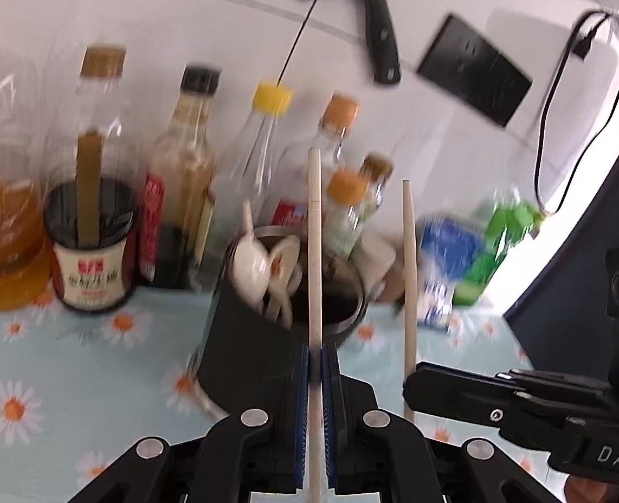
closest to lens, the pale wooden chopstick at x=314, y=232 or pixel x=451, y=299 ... pale wooden chopstick at x=314, y=232
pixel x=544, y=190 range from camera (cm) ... 52.0
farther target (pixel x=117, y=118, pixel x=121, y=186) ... pixel x=121, y=186
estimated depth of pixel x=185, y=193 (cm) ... 29.4
